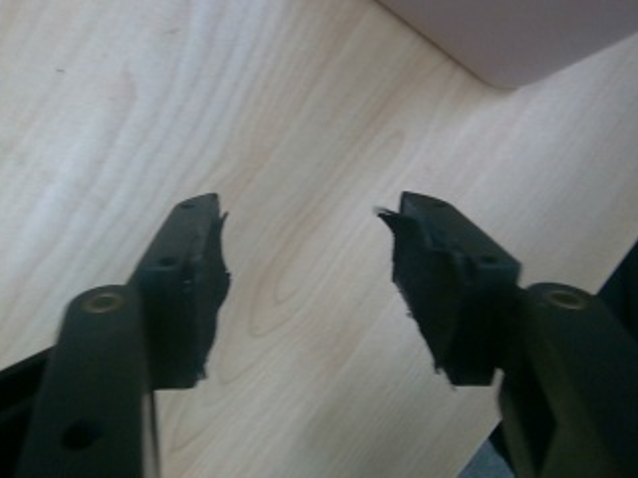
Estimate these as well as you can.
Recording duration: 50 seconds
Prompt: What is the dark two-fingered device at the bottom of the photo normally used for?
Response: It is normally used for grasping and holding objects.

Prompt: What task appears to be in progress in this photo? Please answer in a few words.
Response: Positioning an open gripper

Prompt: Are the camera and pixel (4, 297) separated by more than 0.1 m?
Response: Yes

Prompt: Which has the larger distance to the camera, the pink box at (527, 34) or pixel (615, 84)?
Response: Pixel (615, 84).

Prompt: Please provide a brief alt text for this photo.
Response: Dark gripper above pale wood-grain surface

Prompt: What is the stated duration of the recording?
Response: The stated duration of the recording is 50 seconds.

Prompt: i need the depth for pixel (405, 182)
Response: Somewhere near 0.219 m.

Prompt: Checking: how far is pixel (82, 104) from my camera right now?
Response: About 0.207 m.

